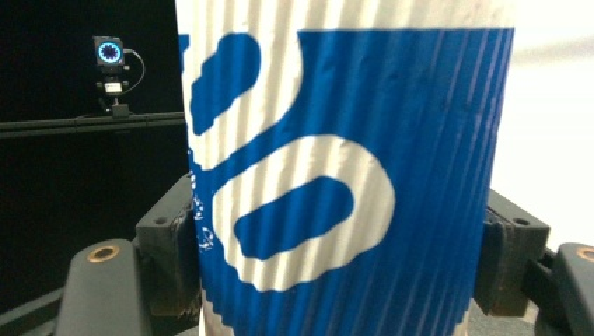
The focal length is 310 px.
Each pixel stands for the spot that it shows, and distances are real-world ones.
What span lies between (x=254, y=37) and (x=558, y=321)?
80 millimetres

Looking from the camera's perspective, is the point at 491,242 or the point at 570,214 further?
the point at 570,214

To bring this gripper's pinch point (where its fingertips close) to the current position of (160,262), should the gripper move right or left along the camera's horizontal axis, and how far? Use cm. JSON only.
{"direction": "left", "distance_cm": 3.9}

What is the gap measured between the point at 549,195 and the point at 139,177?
3.559 ft

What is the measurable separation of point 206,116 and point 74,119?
0.996 m

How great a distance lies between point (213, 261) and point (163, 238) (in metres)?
0.013

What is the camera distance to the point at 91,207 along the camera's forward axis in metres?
0.923

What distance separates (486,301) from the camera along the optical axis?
7.2 centimetres

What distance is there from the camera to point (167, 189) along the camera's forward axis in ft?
3.439

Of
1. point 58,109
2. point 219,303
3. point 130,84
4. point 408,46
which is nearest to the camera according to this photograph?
point 408,46

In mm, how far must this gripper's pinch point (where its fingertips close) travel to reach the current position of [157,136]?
1000

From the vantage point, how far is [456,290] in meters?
0.062

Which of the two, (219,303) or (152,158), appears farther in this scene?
(152,158)

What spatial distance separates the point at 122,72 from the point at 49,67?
172 millimetres

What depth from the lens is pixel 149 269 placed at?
67mm

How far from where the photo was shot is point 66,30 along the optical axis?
81.9 centimetres

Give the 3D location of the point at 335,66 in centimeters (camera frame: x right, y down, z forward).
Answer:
(0.6, -1.5, 4.5)

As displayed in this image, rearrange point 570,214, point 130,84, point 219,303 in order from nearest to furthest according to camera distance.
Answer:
point 219,303
point 570,214
point 130,84

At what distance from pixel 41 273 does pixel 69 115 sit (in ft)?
1.518

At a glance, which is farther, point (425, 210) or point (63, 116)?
point (63, 116)

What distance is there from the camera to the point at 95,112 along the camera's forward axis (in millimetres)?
893

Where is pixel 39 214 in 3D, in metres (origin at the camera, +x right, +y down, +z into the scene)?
(-0.720, 0.133, 0.849)

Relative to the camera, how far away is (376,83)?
0.150 feet

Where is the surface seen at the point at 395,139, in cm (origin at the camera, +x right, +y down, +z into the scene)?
(1.6, -0.4, 4.8)

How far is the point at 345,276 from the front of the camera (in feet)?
0.182

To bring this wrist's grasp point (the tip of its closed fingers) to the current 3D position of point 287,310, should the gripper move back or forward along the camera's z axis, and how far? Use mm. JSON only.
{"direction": "back", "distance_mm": 54}

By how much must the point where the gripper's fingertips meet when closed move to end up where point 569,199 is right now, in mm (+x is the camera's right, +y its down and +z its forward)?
(505, 54, 457)
